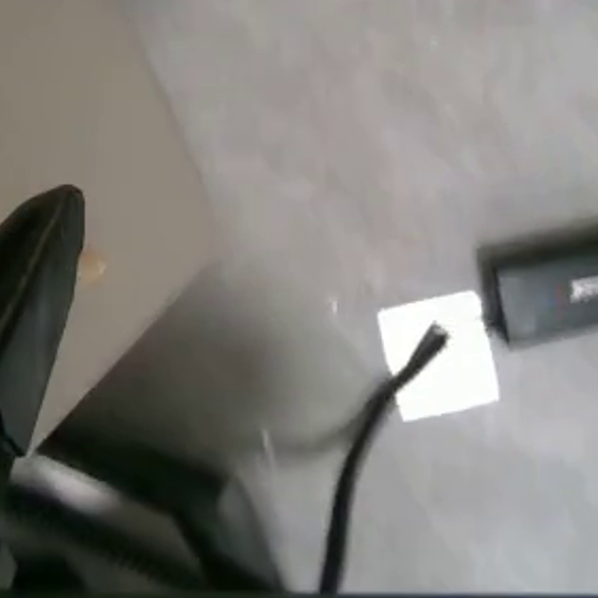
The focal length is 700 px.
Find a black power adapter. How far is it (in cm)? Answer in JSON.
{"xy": [558, 293], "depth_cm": 76.7}
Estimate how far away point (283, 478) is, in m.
0.845
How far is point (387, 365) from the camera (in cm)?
82.4
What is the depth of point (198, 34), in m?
0.776
